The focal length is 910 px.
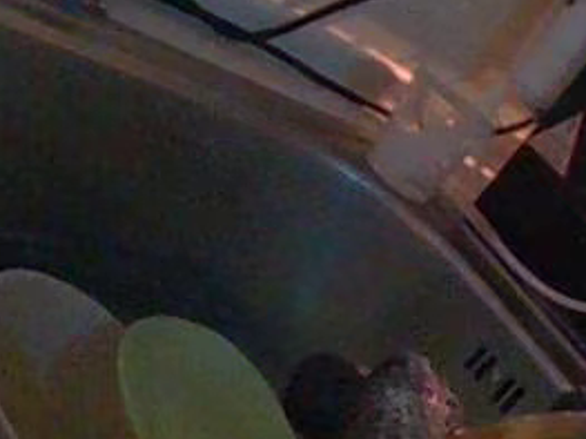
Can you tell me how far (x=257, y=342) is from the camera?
599mm

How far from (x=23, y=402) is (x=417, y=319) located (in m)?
0.254

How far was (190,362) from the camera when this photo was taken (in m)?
0.498

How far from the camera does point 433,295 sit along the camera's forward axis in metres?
0.567

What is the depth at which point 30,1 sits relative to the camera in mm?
461

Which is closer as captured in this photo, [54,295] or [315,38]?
[54,295]

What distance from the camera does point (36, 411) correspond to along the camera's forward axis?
41.8cm

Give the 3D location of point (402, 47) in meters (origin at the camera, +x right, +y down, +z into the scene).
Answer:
(0.081, -0.124, 0.677)

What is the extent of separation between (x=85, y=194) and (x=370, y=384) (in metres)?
0.436

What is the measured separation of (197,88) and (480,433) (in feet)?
1.486

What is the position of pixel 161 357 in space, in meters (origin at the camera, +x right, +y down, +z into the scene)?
(-0.068, 0.073, 0.477)

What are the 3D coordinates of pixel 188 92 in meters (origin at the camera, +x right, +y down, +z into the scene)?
(-0.055, -0.066, 0.508)

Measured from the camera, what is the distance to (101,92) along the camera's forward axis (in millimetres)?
483

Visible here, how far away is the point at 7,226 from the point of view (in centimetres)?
49.6

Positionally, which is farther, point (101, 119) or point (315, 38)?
point (315, 38)

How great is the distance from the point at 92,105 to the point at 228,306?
0.533 feet

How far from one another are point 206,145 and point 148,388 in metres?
0.147

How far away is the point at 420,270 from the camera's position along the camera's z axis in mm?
570

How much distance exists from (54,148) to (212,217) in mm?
104

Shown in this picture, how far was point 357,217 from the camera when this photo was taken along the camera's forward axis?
1.888ft
